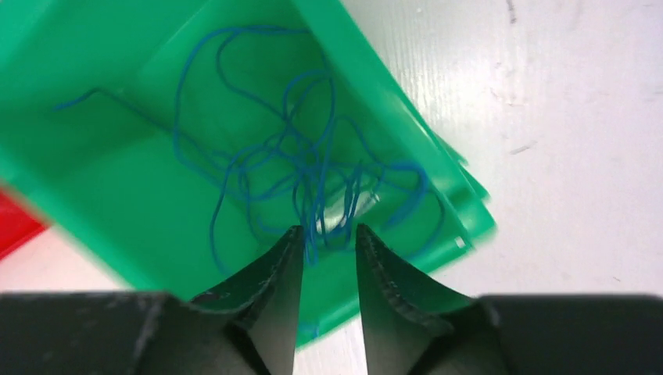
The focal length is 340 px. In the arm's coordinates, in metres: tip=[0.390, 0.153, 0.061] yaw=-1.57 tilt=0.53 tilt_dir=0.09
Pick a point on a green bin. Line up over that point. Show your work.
Green bin: at (118, 197)
Where the gripper would land: (333, 194)
Offset right in the picture ≈ -0.083 m
Offset up in the picture ≈ 0.021 m
Picture right, in the arm's axes = (cos(yaw), sin(yaw)) = (cos(-1.57), sin(-1.57)) = (0.001, -1.000)
Picture up, in the arm's axes = (-sin(yaw), cos(yaw)) = (1.000, 0.001)
Move = offset right * picture right + offset up * picture up = -0.083 * (0.001, -1.000) + 0.021 * (1.000, 0.001) = (0.021, 0.083) m
Goal = tip + move = (0.390, 0.153) + (0.021, 0.083) = (0.411, 0.236) m
Length of the move = sqrt(0.021^2 + 0.083^2) = 0.086 m
Lined up before moving (within 0.02 m)? 0.086 >= 0.02, so no
